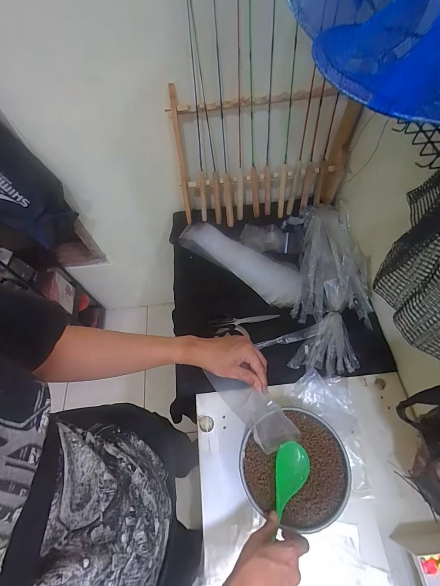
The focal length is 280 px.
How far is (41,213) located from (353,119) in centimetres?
88.3

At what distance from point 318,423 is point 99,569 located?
0.435m

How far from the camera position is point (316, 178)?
85.0cm

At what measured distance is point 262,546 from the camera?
404mm

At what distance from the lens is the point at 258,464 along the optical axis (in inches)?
20.85

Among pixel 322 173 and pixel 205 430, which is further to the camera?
pixel 322 173

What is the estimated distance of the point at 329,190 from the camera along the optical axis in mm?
860

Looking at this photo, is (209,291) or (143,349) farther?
(209,291)

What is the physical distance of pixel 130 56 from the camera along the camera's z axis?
15.61 inches

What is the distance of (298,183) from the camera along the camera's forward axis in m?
0.871

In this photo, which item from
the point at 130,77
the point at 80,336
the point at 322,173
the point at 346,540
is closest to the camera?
the point at 80,336

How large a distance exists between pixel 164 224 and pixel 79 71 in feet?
1.809

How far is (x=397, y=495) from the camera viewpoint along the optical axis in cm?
55.6

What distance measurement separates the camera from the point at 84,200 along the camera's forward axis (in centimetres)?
88.2

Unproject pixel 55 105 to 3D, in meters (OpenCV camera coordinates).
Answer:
(-0.356, -0.405, 0.595)

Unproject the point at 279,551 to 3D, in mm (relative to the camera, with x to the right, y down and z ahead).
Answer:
(86, 372, 396)

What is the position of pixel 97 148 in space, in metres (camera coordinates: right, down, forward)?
(-0.318, -0.376, 0.716)

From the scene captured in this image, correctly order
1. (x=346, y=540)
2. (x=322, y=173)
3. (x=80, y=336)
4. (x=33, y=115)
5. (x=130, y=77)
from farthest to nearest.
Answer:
(x=322, y=173), (x=33, y=115), (x=346, y=540), (x=130, y=77), (x=80, y=336)

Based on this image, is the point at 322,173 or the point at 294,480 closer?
the point at 294,480

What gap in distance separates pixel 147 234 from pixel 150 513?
2.907ft

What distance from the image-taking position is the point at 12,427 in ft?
0.639

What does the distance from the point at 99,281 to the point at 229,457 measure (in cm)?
97.3

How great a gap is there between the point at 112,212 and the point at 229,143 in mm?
449
